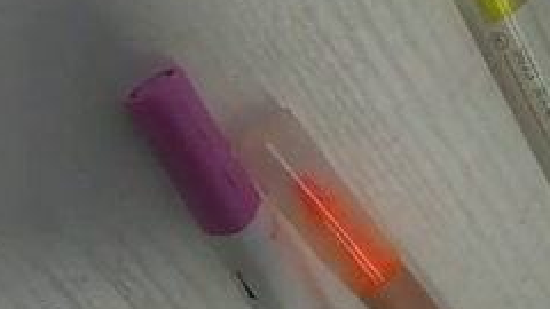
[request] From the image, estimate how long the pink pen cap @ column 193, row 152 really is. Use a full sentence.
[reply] Lengthwise, the pink pen cap @ column 193, row 152 comes in at around 33 millimetres.
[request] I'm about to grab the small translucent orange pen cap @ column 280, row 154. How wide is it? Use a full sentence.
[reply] To fit around the small translucent orange pen cap @ column 280, row 154, the fingers should spread 13 millimetres.
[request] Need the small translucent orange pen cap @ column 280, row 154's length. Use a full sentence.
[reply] A ruler laid along the small translucent orange pen cap @ column 280, row 154 would read about 42 millimetres.
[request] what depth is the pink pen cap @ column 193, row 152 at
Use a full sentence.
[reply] As far as I can tell, the pink pen cap @ column 193, row 152 is 161 millimetres from the camera.
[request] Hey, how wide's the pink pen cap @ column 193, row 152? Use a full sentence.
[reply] The width of the pink pen cap @ column 193, row 152 is 12 millimetres.
